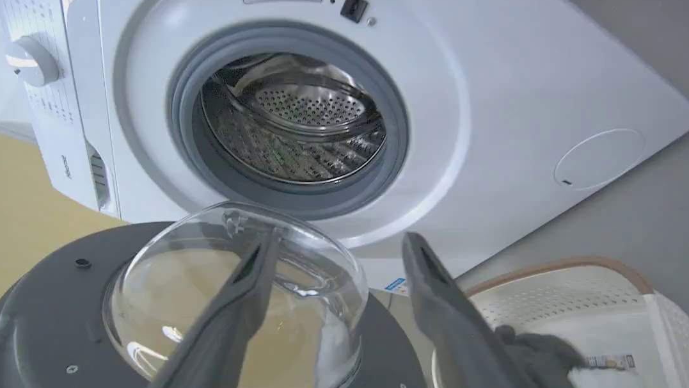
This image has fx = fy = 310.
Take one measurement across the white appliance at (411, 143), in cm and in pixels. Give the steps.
Real size ≈ 94.0 cm
Edge pixels: (39, 143), (668, 143)
Apparent size = 668 − 39 = 629 px
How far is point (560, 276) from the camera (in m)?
0.411
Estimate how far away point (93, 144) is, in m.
0.477
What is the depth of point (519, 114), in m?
0.386
